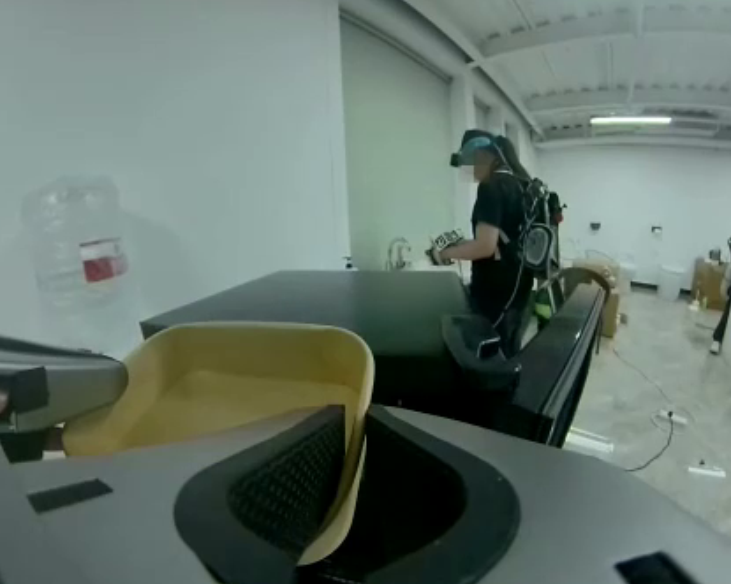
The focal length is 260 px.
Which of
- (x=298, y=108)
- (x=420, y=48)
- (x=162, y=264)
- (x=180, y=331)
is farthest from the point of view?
(x=420, y=48)

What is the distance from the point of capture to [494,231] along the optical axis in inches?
41.06

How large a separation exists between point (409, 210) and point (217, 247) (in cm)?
138.8

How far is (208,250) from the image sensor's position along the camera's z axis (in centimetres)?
88.5

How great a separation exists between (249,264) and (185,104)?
25.42 inches

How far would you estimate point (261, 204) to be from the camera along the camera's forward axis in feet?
3.273

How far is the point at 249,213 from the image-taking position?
96.9 cm

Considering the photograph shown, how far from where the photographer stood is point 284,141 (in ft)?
3.295

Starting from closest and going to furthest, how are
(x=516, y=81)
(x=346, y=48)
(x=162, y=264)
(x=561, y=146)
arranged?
(x=162, y=264)
(x=346, y=48)
(x=516, y=81)
(x=561, y=146)

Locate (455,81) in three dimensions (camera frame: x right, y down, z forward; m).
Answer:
(0.856, -1.958, 2.022)

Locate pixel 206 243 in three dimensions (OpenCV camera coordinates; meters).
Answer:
(-0.575, -0.171, 0.874)

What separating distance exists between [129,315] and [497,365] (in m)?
0.854

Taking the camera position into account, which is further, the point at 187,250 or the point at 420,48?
the point at 420,48

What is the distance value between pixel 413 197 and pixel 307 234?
105.5 centimetres

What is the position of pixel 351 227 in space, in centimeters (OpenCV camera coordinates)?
(-8.1, -37.1, 151.0)

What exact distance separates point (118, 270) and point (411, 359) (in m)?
0.764

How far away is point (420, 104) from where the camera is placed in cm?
181.4

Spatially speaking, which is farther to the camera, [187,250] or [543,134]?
[543,134]

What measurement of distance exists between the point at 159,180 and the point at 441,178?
81.66 inches

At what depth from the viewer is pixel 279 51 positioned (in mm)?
872

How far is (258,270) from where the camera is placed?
3.415 feet

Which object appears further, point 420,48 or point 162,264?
point 420,48

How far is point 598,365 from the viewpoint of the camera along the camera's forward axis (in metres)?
1.747
